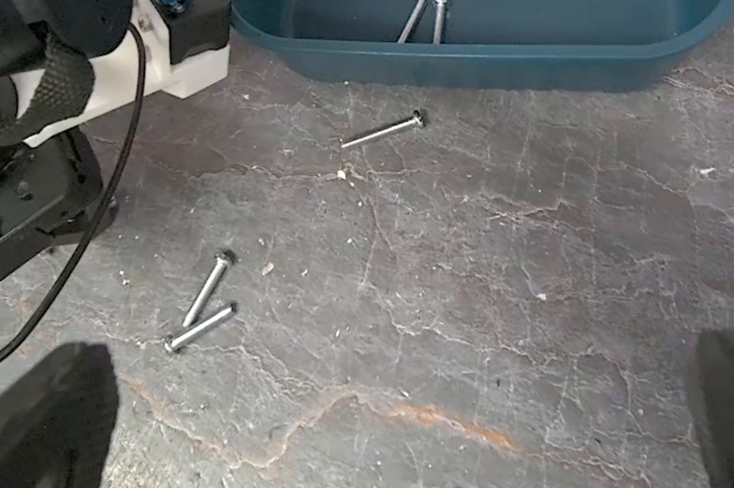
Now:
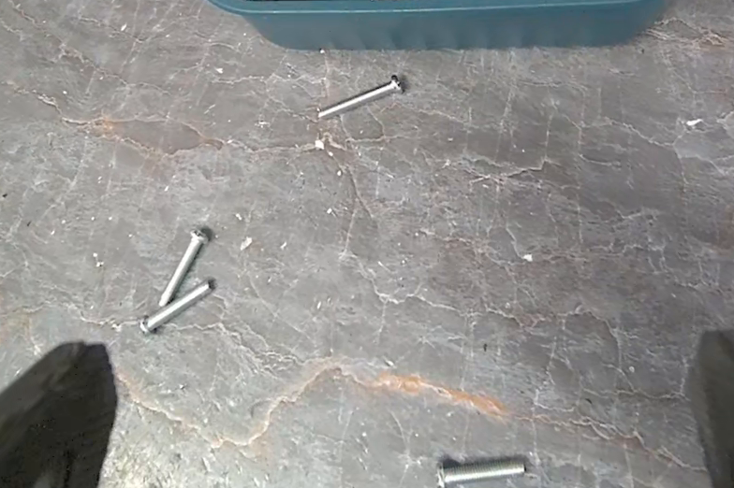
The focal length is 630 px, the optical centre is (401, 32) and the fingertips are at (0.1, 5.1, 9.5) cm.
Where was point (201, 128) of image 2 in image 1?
[227, 153]
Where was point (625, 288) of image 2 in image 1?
[636, 331]
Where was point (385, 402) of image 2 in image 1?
[399, 432]
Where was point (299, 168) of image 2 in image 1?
[321, 197]
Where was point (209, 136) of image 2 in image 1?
[234, 160]
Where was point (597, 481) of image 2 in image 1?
out of view
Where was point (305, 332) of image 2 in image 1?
[324, 359]
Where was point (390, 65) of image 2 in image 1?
[412, 100]
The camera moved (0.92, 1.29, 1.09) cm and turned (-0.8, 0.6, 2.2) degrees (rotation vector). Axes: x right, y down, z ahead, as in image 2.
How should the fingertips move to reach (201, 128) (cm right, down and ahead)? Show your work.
Match in image 1: (227, 153)
Lens distortion: small
Without the rotation = (227, 153) rotated by (0.8, -0.6, -2.2) degrees = (225, 151)
Disparity in x = 225 - 201 = 24 px
Pixels from centre = 225 - 401 = -176 px
Depth = (focal length · move right - pixels from centre · move ahead) / disparity = (630 · 0.92 - (-176) · 1.09) / 24 = (579.6 - (-191.84)) / 24 = 771.44 / 24 = 32.1 cm
Right of the camera ≈ -10.2 cm
Down from the camera ≈ 4.6 cm
From the fingertips = (right, down, depth) - fingertips = (-10.2, 4.6, 32.1) - (0.1, 5.1, 9.5) = (-10.3, -0.5, 22.6) cm
Between the fingers? no
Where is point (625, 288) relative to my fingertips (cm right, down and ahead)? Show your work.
Match in image 1: (636, 331)
Lens distortion: small, but non-square pixels can throw off triangulation
Depth by eye ≈ 26.4 cm
Right of the camera ≈ 9.4 cm
Down from the camera ≈ 10.1 cm
From the fingertips = (right, down, depth) - fingertips = (9.4, 10.1, 26.4) - (0.1, 5.1, 9.5) = (9.3, 5.0, 16.9) cm
Between the fingers? no
